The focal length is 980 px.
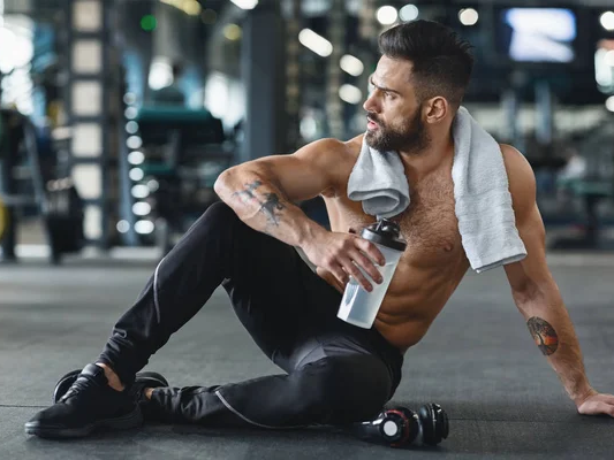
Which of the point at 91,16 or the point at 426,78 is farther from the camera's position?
the point at 91,16

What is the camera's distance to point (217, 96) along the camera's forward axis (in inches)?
806

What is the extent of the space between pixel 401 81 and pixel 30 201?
4712mm

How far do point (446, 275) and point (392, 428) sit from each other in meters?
0.38

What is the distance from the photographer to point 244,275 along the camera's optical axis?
1.84 m

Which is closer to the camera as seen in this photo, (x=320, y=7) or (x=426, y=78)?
(x=426, y=78)

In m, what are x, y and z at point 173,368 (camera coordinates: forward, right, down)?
(2.60, -0.36, 0.37)

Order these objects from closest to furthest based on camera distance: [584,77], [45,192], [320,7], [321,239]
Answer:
[321,239]
[45,192]
[584,77]
[320,7]

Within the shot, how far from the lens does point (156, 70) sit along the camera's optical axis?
56.9 feet

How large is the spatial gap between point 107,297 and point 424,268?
2.85m

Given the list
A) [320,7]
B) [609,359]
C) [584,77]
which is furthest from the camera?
[320,7]

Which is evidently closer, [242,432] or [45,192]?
[242,432]

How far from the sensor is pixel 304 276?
1903mm

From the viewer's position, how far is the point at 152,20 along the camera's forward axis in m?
8.77

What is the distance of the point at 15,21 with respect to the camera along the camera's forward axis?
49.8 ft

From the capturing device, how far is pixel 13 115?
5.93 m

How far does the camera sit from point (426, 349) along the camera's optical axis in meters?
3.08

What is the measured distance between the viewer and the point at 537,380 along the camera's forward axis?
2.51 m

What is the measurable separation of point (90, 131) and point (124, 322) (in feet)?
20.6

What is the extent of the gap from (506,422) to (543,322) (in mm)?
215

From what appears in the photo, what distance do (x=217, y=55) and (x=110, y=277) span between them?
571 inches

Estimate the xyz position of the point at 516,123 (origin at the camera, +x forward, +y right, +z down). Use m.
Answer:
(11.32, 2.44, -1.24)

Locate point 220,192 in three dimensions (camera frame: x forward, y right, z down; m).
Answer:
(1.77, -0.16, -0.07)
